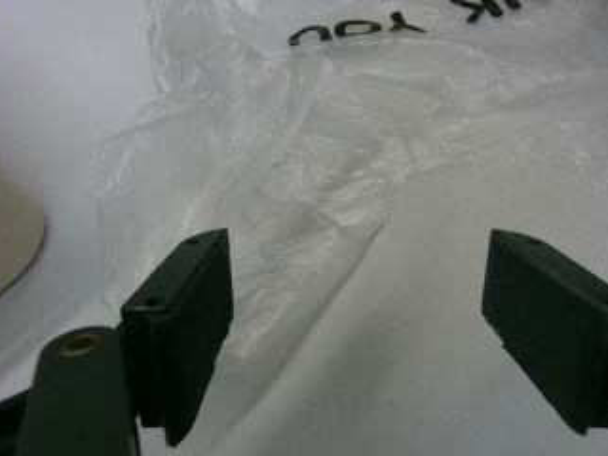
Give me the depth of the point at [327, 329]. In inches, please. Roughly is fine.
Answer:
6
Estimate depth: the point at [373, 154]. In inches, please. Roughly is fine.
Answer:
7
Between the point at [327, 329] and the point at [377, 151], what's the distance? In inches, please. Roughly is fine.
Answer:
3
